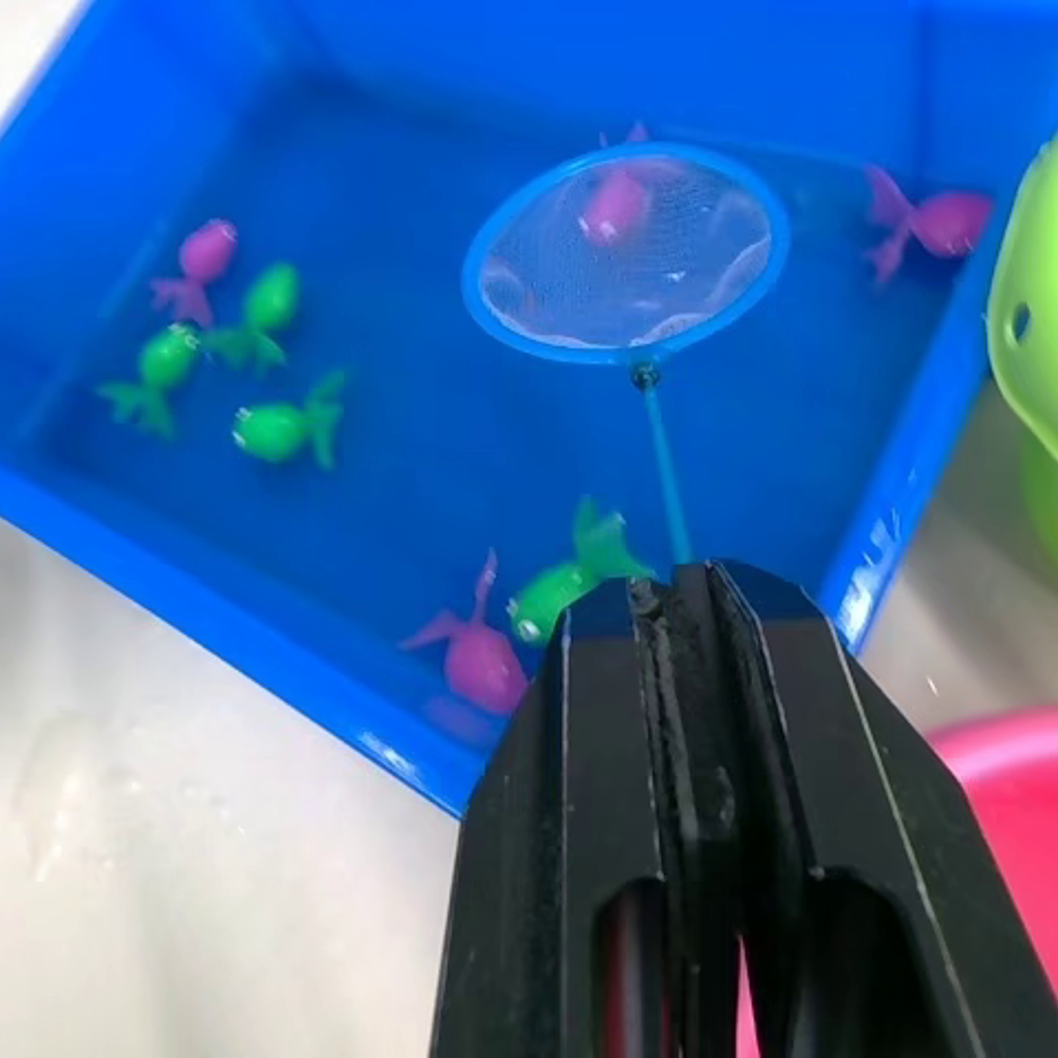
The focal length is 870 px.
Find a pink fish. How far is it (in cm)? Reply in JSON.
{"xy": [481, 662], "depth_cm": 21.1}
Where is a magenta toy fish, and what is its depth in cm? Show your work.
Pixel: (208, 252)
Edges: (177, 321), (206, 224)
Size in the image = sqrt((206 - 177)**2 + (321 - 224)**2) = 101 px
True size ~ 3.4 cm
Depth = focal length * true size / size in the image = 870 * 3.4 / 101 = 29.3 cm
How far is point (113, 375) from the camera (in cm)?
28.5
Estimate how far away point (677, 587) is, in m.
0.083
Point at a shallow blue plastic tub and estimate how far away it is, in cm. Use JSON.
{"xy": [358, 133], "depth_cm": 30.7}
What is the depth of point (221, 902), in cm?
23.8
